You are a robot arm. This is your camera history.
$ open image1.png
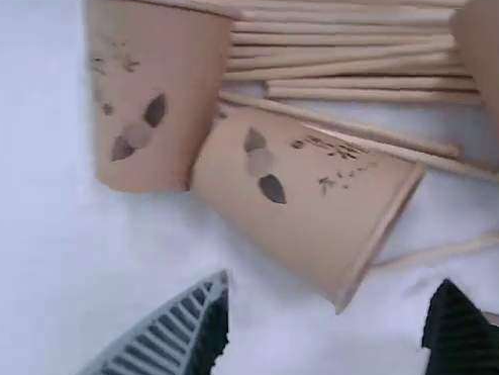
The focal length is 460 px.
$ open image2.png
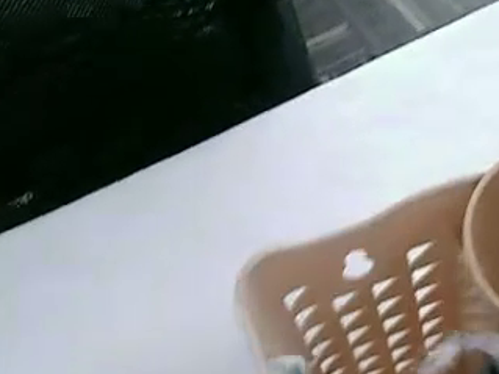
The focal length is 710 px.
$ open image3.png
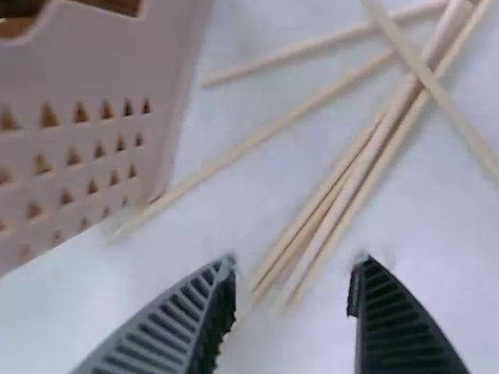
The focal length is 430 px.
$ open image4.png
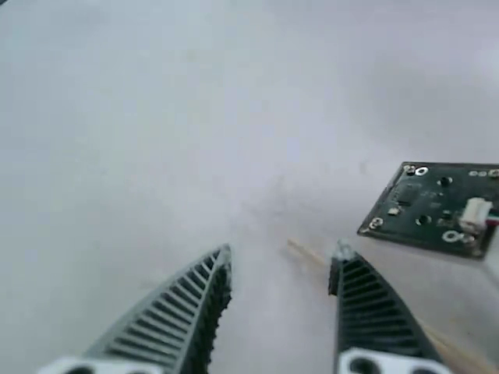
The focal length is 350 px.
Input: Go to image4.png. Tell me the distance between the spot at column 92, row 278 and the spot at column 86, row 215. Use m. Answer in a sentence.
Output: The 3D distance between the spot at column 92, row 278 and the spot at column 86, row 215 comes to 0.044 m.
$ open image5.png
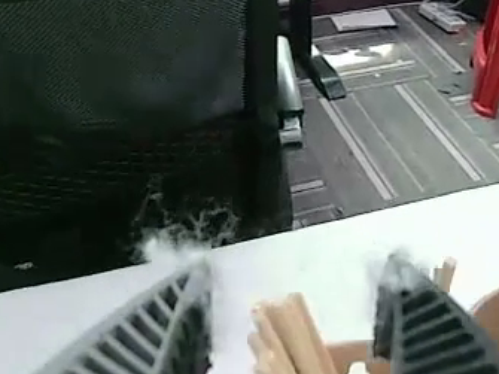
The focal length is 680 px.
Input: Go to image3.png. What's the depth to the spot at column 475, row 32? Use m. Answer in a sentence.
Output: The camera is separated from the spot at column 475, row 32 by 0.177 m.
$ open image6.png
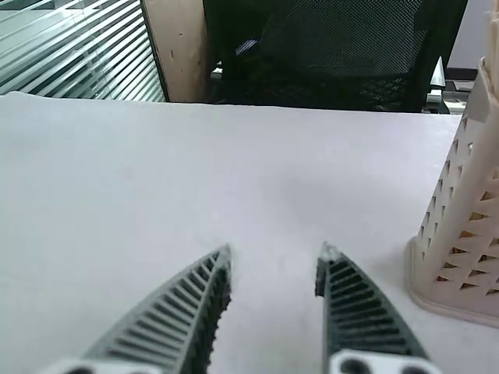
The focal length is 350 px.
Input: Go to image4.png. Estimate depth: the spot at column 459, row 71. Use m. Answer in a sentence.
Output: The spot at column 459, row 71 appears at a camera distance of 0.271 m.
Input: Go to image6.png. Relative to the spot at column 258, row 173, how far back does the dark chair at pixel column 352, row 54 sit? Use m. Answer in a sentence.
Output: Relative to the spot at column 258, row 173, the dark chair at pixel column 352, row 54 is further back by 0.284 m.
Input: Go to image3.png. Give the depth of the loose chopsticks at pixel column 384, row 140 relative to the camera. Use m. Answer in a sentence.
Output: Measured from the camera, the loose chopsticks at pixel column 384, row 140 are 0.196 m away.
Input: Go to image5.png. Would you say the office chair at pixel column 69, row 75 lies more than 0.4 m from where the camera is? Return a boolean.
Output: True
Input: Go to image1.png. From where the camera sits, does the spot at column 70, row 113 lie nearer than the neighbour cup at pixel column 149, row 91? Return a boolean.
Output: False
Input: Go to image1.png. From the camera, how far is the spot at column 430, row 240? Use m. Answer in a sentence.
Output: The camera is separated from the spot at column 430, row 240 by 0.223 m.
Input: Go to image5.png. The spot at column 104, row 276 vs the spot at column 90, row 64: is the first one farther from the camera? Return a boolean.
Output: False
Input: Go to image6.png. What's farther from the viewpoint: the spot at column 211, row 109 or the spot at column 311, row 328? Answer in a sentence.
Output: For the spot at column 211, row 109 versus the spot at column 311, row 328, the deeper object is the spot at column 211, row 109.
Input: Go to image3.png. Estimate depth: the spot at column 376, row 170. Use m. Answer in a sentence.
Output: The distance from the camera to the spot at column 376, row 170 comes out to 0.200 m.
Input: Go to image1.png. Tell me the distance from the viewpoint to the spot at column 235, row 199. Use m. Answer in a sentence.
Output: The photo places the spot at column 235, row 199 at a depth of 0.185 m.
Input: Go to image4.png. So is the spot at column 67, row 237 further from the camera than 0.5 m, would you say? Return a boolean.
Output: False
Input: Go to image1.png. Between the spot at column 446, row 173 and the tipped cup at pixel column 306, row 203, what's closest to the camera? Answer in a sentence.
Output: Looking at the spot at column 446, row 173 and the tipped cup at pixel column 306, row 203, what sits nearer the lens is the tipped cup at pixel column 306, row 203.
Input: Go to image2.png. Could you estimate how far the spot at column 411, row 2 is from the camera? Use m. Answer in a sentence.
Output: The spot at column 411, row 2 sits 1.397 m from the camera.
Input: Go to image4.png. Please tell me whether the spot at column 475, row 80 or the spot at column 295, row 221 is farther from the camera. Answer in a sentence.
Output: Of the pair the spot at column 475, row 80 and the spot at column 295, row 221, the one farther out is the spot at column 475, row 80.
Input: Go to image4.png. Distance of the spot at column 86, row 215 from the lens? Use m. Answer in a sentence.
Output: Looking through the camera, the spot at column 86, row 215 is about 0.236 m away.
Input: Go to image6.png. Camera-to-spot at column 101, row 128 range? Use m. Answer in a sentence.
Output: Relative to the camera, the spot at column 101, row 128 sits at a depth of 0.406 m.
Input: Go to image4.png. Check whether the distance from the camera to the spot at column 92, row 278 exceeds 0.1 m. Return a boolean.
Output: True
